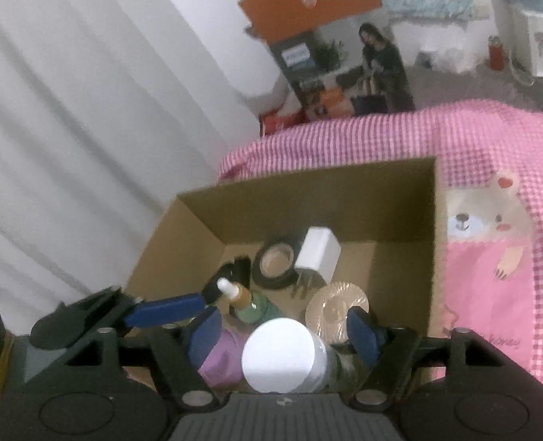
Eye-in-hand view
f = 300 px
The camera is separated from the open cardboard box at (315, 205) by 297 mm.
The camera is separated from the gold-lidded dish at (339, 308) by 236 mm.
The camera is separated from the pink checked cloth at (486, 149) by 290 mm.
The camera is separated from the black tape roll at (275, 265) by 351 mm.
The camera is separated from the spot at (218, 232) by 403 mm.
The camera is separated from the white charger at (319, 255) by 286 mm.
